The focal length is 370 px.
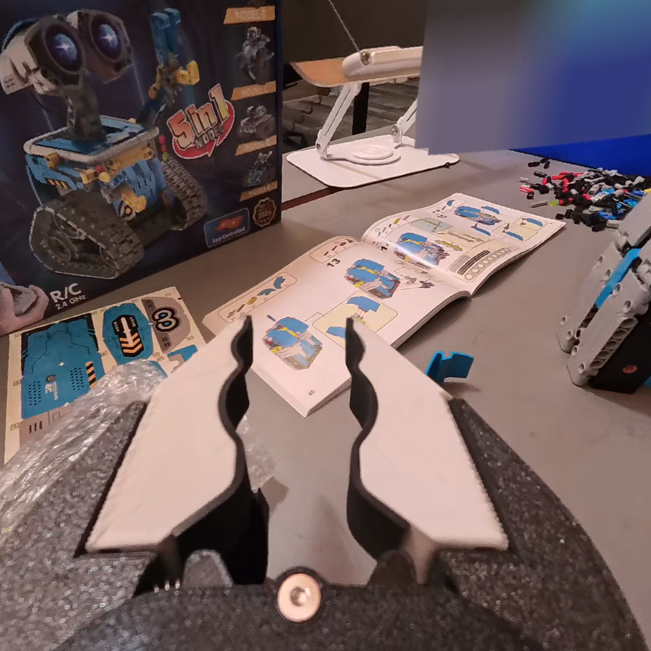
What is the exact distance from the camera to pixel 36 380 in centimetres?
24.1

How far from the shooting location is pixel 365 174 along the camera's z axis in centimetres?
53.7

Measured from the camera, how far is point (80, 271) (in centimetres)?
29.4

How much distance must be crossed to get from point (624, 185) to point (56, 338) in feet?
2.093

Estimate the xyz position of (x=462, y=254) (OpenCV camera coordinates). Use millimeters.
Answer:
(121, -61, 347)

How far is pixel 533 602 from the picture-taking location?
0.053 metres

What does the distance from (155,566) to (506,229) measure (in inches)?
17.19

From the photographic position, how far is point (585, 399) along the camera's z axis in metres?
0.239

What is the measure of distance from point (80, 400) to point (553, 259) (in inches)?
15.84

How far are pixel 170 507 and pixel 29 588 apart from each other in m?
0.022

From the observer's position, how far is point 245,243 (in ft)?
1.286

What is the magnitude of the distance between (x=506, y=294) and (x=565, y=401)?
115 millimetres

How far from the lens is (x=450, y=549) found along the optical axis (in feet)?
0.198

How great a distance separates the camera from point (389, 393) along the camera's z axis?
0.096m

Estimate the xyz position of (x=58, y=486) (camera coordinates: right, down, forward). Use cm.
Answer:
(-5.1, 3.1, 6.5)

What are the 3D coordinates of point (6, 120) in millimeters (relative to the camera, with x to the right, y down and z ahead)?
(-191, -120, 221)

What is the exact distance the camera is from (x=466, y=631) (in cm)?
4.6
